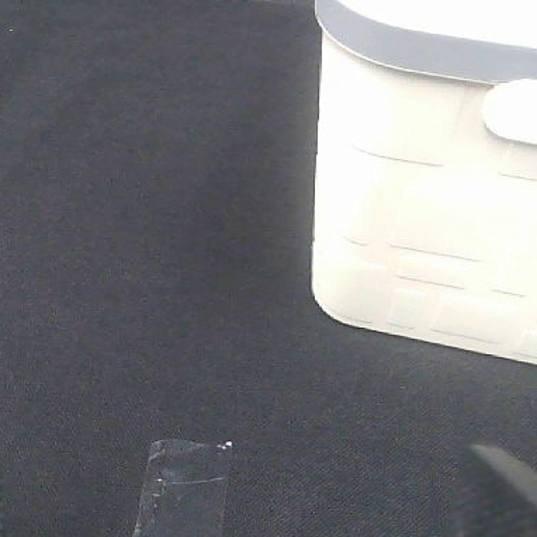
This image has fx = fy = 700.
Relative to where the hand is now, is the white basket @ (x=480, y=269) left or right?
right
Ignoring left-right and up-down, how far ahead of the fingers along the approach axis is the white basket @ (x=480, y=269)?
235 mm
